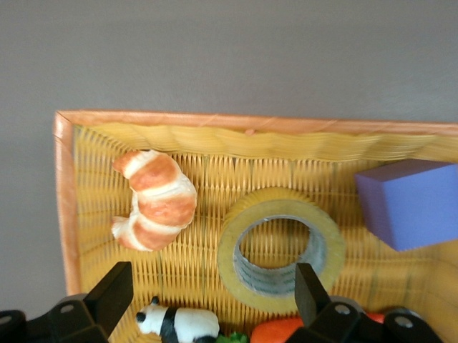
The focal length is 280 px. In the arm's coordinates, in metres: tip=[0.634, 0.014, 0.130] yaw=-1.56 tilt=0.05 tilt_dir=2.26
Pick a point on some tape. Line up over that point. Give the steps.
Tape: at (262, 289)
Spot straight below the gripper: (223, 233)
Error right in the image ~ 0.035 m
Error up in the image ~ -0.060 m
Image right, in the arm's axes = (cos(yaw), sin(yaw)) = (cos(-1.56), sin(-1.56)) = (0.011, -1.000)
Image up, in the arm's axes = (-sin(yaw), cos(yaw)) = (1.000, 0.011)
Move = error right * image right + error up * image up = 0.035 * (0.011, -1.000) + (-0.060) * (1.000, 0.011) = (-0.060, -0.036) m
Goal = tip + move = (0.634, 0.014) + (-0.060, -0.036) = (0.574, -0.022) m
Distance to move = sqrt((-0.060)**2 + (-0.036)**2) = 0.070 m
Already lined up (within 0.02 m)? 0.070 >= 0.02, so no
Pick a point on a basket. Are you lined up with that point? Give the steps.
Basket: at (232, 156)
Spot straight below the gripper: (223, 233)
Error right in the image ~ 0.009 m
Error up in the image ~ 0.065 m
Image right, in the arm's axes = (cos(yaw), sin(yaw)) = (cos(-1.56), sin(-1.56)) = (0.011, -1.000)
Image up, in the arm's axes = (-sin(yaw), cos(yaw)) = (1.000, 0.011)
Move = error right * image right + error up * image up = 0.009 * (0.011, -1.000) + 0.065 * (1.000, 0.011) = (0.065, -0.008) m
Goal = tip + move = (0.634, 0.014) + (0.065, -0.008) = (0.699, 0.006) m
Distance to move = sqrt(0.065**2 + (-0.008)**2) = 0.065 m
Lined up (within 0.02 m)? 0.065 >= 0.02, so no
